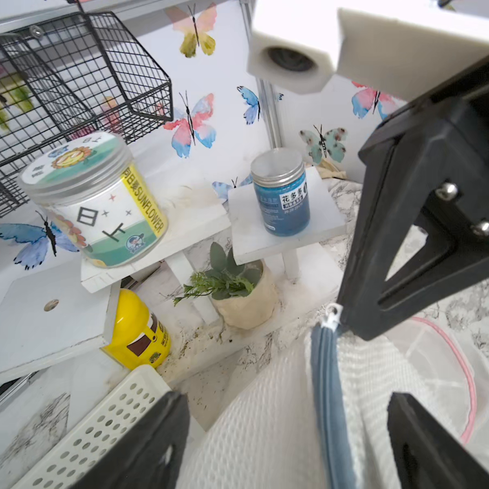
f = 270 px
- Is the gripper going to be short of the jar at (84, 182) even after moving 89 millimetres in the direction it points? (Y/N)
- Y
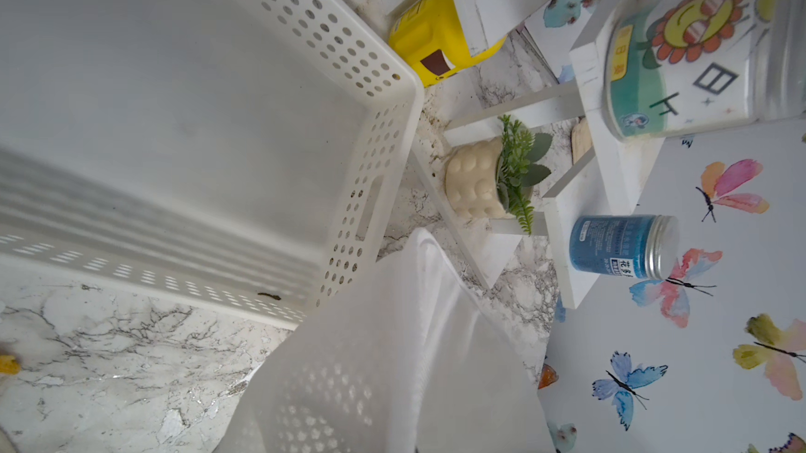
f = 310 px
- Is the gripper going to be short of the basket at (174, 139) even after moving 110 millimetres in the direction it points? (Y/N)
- Y
